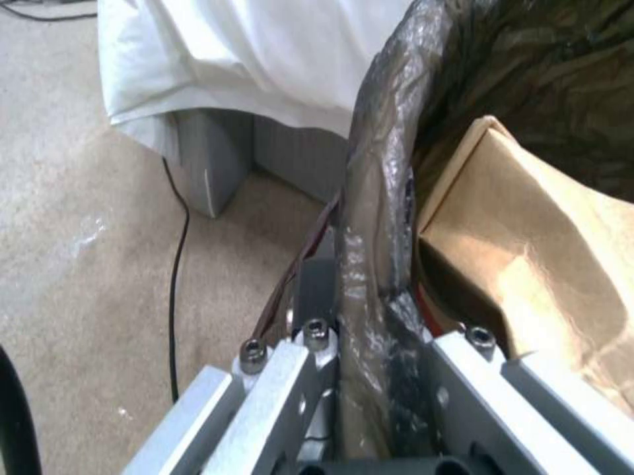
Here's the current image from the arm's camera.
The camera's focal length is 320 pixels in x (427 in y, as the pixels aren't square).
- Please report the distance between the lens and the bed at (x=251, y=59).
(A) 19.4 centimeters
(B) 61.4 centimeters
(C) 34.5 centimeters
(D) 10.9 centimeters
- C
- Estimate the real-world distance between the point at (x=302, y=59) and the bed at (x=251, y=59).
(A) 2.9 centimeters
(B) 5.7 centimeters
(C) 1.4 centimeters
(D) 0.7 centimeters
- B
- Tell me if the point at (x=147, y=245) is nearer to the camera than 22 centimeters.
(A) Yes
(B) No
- B
